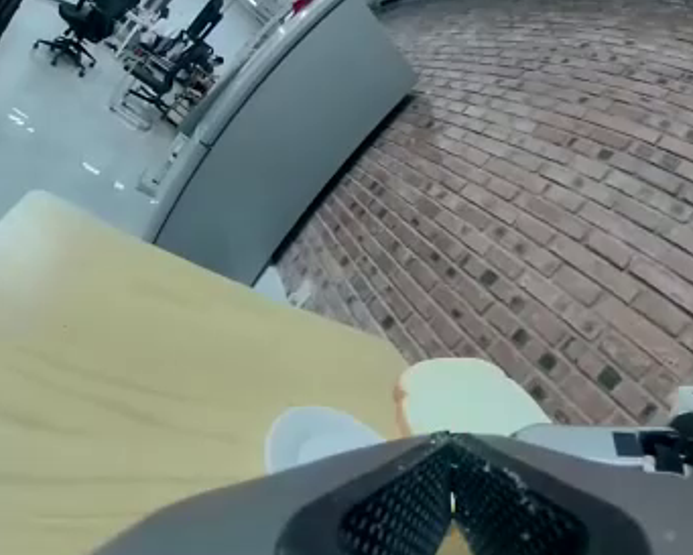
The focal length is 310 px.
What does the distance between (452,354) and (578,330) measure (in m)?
0.328

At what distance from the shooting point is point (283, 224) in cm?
154.6

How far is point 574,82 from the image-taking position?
2.433 ft

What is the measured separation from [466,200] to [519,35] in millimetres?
970

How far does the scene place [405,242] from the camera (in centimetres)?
103.0

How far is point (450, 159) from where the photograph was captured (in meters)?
1.022

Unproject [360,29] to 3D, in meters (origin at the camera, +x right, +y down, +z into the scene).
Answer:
(-0.008, -1.021, 1.093)

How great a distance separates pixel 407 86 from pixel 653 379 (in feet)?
4.881

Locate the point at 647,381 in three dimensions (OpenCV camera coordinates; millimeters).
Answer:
(563, 215, 388)

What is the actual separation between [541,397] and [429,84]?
4.860 feet

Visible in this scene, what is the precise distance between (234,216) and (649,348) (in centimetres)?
155.7

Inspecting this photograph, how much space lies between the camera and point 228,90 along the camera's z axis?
119.7 cm

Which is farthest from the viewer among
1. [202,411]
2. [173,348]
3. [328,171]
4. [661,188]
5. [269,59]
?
[328,171]

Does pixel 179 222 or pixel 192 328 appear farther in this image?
pixel 179 222

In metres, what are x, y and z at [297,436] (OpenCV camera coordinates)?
(-0.050, 0.142, 0.272)

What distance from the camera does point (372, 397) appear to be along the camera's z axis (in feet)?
1.404

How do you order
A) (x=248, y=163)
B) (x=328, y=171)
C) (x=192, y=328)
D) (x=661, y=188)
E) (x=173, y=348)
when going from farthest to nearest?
(x=328, y=171) > (x=248, y=163) > (x=661, y=188) > (x=192, y=328) > (x=173, y=348)

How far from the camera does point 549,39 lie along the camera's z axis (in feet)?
2.939

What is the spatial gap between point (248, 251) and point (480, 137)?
1.172 metres

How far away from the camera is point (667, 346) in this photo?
37.4 centimetres

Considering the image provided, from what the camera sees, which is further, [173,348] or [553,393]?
[553,393]

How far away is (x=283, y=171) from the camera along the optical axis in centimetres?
138.3

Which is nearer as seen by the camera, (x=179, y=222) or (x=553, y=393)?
(x=553, y=393)
